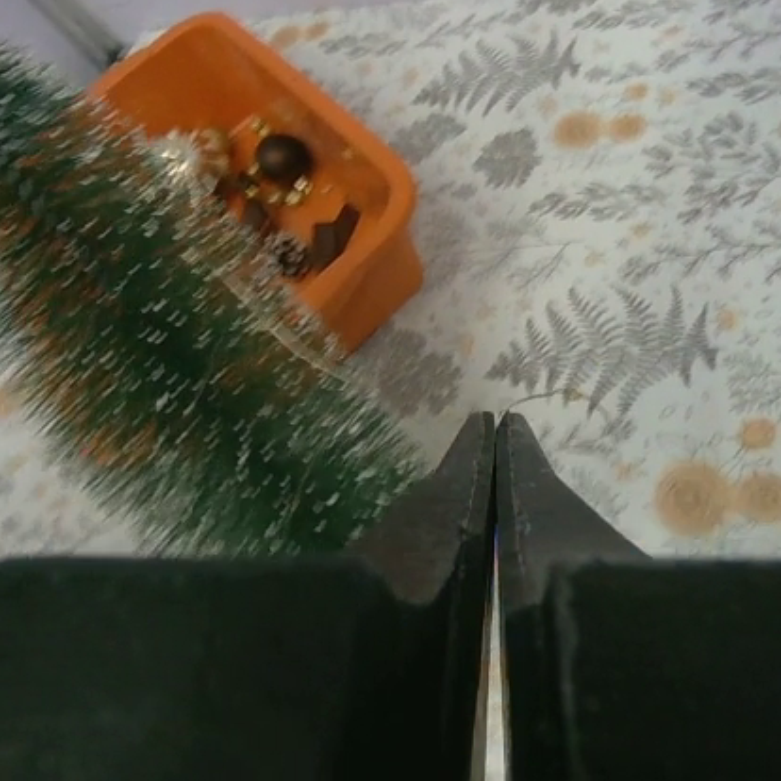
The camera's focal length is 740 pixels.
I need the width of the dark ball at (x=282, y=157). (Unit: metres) ~0.049 metres
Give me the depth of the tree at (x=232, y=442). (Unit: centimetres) ~26.7 centimetres
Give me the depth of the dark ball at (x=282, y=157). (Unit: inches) ~25.0 inches
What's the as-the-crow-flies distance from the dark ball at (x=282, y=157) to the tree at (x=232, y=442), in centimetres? ~42.6 centimetres
